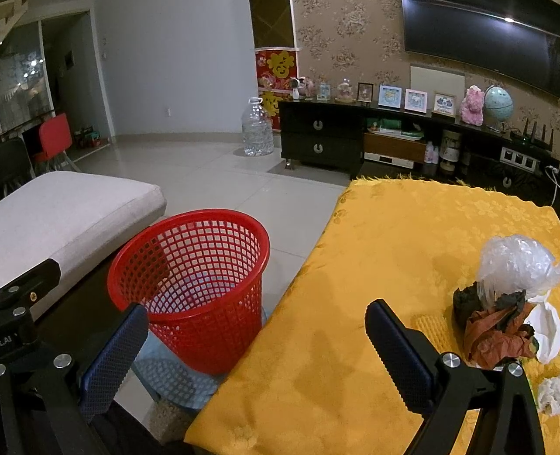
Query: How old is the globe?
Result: Can't tell from the photo.
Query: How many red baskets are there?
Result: Just one.
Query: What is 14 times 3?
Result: 42.
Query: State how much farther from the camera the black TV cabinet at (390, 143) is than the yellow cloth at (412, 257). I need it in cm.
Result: 97 cm.
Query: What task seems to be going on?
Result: It looks like items on the yellow-covered table are being tidied up, perhaps into the red basket.
